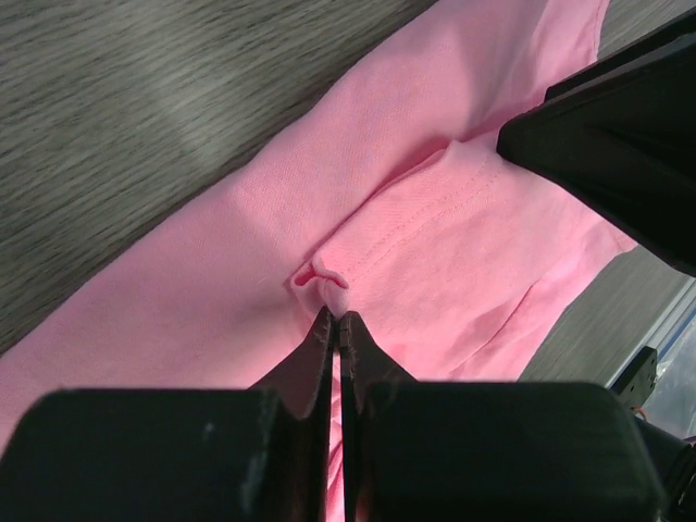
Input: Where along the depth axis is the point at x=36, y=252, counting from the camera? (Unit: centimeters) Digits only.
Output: 11.4
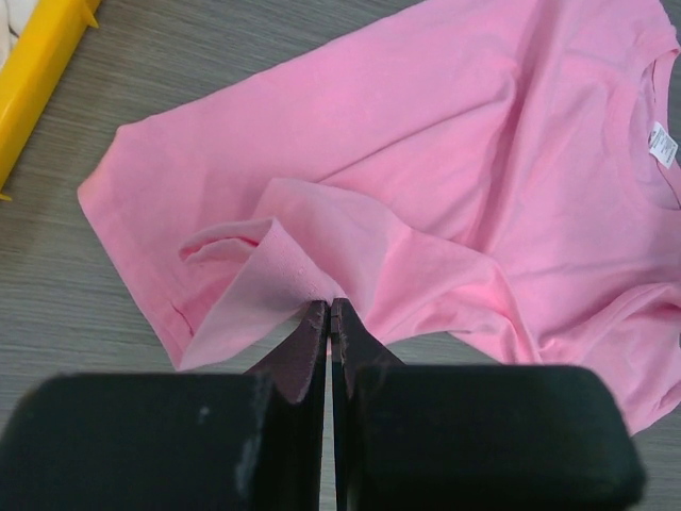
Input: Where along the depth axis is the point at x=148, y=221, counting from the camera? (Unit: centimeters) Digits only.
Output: 28.3
